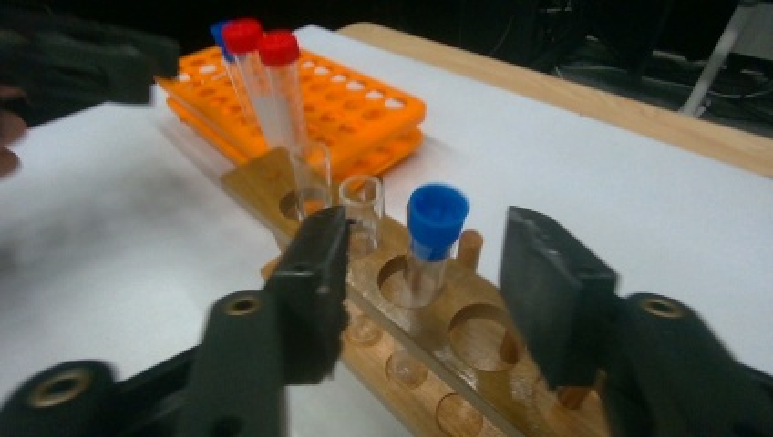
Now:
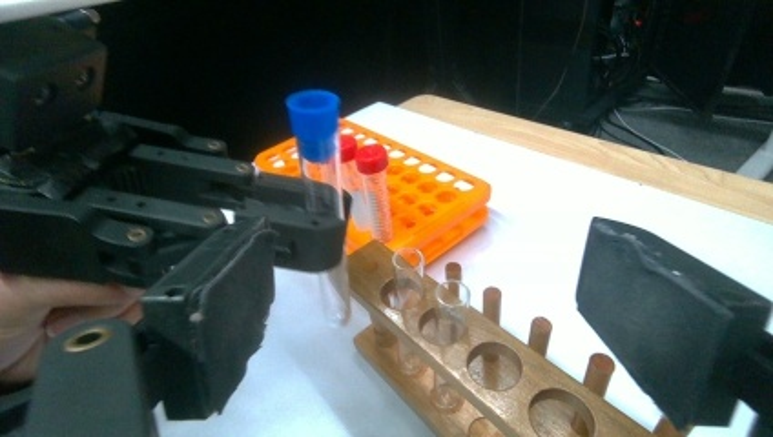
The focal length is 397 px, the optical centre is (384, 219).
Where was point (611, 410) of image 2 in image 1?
hidden
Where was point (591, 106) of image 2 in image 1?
[535, 60]
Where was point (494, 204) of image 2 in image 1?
[432, 132]
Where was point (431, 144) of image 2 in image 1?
[365, 70]
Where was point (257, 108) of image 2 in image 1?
[177, 36]
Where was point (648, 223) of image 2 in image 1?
[586, 152]
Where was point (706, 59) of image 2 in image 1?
[642, 18]
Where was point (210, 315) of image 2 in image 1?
on the gripper
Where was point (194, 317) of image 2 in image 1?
on the gripper
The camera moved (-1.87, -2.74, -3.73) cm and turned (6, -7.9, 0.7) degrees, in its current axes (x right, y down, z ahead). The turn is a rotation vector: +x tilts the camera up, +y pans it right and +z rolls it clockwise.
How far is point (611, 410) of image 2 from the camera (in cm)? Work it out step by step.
Same point in image 1: hidden, so can't triangulate
Depth ~ 14.6 cm
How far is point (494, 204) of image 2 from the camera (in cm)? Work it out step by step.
Same point in image 1: (432, 132)
Lens distortion: small
Corrected for the turn = (432, 132) rotated by (-6, 7.9, -0.7) degrees = (487, 172)
Disparity in y = 172 - 204 = -32 px
Pixels from centre = 172 - 219 = -47 px
Depth = (focal length * move down - pixels from centre * move ahead) / disparity = (397 * (-2.74) - (-47) * (-3.73)) / (-32) = (-1087.78 - 175.31) / (-32) = -1263.09 / (-32) = 39.5 cm
